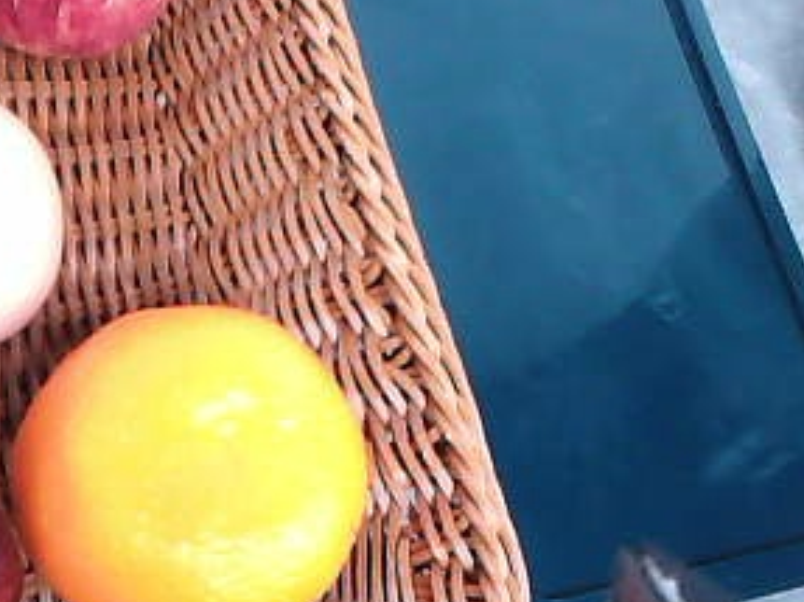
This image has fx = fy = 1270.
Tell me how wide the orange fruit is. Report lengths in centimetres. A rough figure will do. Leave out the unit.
7
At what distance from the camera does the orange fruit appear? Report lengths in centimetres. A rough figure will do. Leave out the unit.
26
